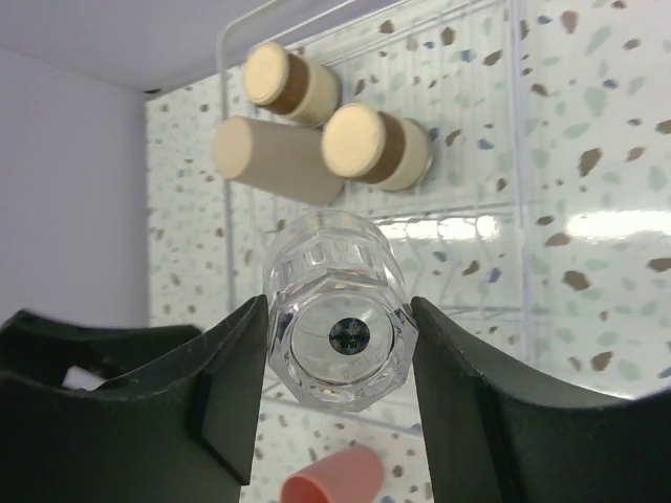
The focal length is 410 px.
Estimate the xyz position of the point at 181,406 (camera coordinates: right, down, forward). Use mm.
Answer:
(-27, 24, 67)

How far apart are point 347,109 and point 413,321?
0.270m

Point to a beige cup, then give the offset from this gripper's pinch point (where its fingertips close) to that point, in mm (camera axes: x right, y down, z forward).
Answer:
(275, 159), offset (-64, -111, 242)

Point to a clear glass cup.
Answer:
(339, 314)

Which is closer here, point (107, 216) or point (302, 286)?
point (302, 286)

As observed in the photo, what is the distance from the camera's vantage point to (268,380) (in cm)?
58.5

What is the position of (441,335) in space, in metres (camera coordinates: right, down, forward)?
(0.025, 0.020, 0.104)

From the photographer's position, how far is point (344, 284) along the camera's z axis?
0.130m

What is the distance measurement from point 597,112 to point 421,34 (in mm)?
196

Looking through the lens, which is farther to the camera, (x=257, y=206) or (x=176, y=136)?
(x=176, y=136)

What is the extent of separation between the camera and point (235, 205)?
61.6cm

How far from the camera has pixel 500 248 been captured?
393 millimetres

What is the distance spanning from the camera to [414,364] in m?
0.137

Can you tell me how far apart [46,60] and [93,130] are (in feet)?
0.388

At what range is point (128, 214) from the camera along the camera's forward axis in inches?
30.22

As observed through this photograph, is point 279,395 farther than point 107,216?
No

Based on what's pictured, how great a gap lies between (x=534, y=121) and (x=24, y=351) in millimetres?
439

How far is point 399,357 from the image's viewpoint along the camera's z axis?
0.436 feet

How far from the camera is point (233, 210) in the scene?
618 millimetres
